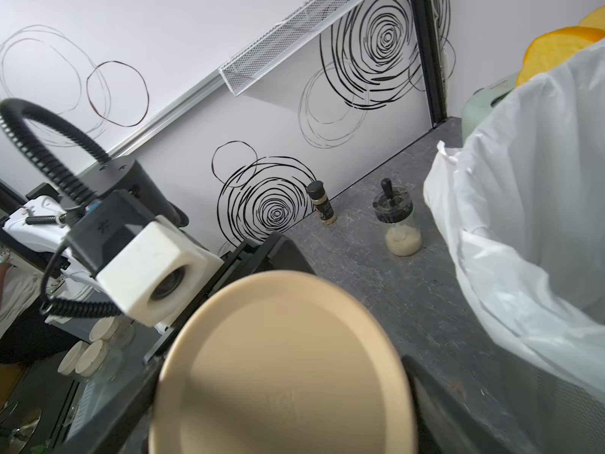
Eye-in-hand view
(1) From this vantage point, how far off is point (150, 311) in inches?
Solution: 3.8
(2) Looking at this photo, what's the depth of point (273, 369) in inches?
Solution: 3.2
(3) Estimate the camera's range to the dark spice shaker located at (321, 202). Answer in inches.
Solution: 24.2
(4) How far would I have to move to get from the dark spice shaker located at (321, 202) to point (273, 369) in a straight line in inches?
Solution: 21.5
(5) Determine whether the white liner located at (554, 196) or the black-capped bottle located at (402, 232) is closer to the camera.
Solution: white liner
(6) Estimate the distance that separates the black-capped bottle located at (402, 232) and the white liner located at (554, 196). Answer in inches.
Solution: 9.8
